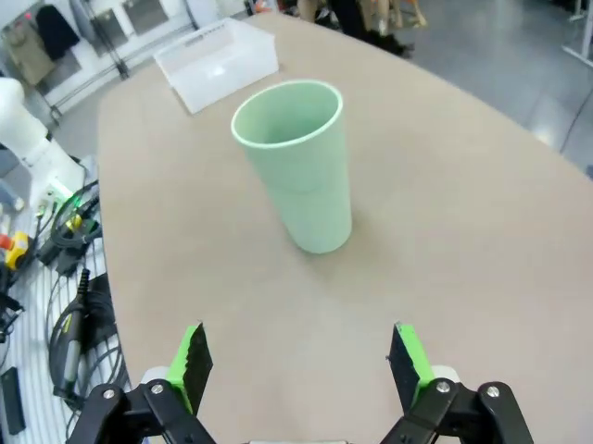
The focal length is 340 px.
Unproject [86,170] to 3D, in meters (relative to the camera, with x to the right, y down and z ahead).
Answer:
(-0.603, -0.179, 0.818)

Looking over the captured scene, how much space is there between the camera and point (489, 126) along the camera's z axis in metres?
0.405

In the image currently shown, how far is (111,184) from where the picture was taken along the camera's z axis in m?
0.524

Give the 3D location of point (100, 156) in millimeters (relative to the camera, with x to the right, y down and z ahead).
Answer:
(-404, -157, 595)

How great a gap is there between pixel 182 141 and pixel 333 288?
1.247 ft

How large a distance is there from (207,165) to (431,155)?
315 mm

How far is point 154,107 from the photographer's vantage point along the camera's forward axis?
0.654 metres

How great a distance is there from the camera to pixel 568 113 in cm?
150.0

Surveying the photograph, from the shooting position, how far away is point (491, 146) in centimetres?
38.4

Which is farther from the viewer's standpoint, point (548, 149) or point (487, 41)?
point (487, 41)

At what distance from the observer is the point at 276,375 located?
28.7 cm

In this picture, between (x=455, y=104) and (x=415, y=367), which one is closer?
(x=415, y=367)

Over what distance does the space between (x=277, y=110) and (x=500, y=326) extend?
27.9cm

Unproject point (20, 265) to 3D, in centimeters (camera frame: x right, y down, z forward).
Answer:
(-70.7, 8.2, 64.9)

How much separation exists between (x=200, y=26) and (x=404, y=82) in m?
3.705

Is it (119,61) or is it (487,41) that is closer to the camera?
(487,41)

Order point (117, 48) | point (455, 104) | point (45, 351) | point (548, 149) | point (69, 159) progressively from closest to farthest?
point (548, 149), point (455, 104), point (45, 351), point (69, 159), point (117, 48)

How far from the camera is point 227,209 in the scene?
420mm

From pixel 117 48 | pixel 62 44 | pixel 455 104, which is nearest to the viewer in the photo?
pixel 455 104

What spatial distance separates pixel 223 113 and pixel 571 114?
2098 millimetres

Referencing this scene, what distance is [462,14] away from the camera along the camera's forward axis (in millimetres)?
2479

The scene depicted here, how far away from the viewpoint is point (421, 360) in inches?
4.18

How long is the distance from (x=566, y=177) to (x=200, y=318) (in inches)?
18.57
